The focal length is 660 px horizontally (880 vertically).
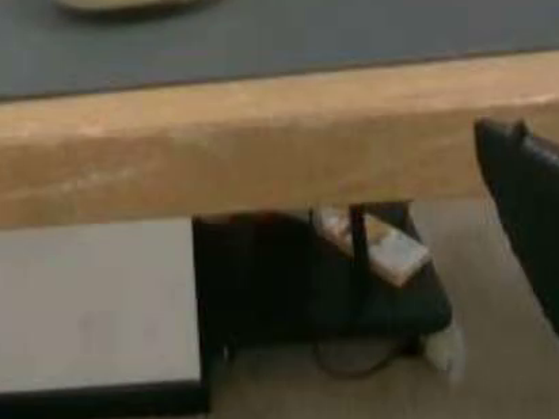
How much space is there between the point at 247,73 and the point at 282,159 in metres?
0.024

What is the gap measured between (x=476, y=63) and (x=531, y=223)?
3.56 inches

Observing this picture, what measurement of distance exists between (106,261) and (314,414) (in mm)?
398

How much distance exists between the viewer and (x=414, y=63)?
195mm

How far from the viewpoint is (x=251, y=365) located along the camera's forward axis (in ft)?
3.986

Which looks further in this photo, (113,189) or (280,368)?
(280,368)

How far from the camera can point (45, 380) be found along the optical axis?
1074 millimetres

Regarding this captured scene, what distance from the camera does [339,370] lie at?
122.5cm

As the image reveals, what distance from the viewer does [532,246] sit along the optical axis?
11.3 centimetres

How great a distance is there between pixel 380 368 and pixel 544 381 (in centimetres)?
27.1

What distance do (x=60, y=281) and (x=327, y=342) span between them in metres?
0.504

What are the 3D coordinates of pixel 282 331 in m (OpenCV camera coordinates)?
(0.001, 0.155, 1.172)

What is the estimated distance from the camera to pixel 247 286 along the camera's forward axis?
123.6cm

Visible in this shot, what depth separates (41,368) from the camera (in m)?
1.064

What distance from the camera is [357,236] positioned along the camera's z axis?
4.343ft

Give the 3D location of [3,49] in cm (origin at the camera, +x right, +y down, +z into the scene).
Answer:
(-9.1, -3.9, 20.4)

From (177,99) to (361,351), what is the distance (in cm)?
111.3

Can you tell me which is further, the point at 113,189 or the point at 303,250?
the point at 303,250

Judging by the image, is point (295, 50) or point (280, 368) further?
point (280, 368)

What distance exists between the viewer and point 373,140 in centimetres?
17.9

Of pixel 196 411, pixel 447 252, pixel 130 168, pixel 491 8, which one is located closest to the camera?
pixel 130 168

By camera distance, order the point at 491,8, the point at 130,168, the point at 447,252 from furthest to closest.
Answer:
1. the point at 447,252
2. the point at 491,8
3. the point at 130,168

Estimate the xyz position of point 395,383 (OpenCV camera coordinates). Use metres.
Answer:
(0.189, 0.219, 1.218)
